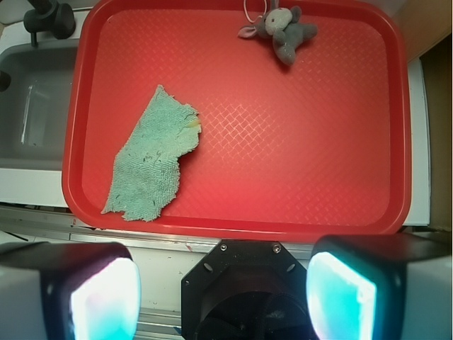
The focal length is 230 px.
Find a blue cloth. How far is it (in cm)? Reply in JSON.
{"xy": [152, 160], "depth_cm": 24.1}
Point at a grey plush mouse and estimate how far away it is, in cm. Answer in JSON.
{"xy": [283, 30], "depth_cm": 26.3}
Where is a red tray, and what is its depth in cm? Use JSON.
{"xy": [296, 176], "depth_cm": 27.3}
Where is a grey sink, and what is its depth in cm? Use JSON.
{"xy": [32, 113], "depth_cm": 29.6}
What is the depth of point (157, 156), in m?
0.241
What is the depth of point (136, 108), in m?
0.282
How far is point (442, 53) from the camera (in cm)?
24.9
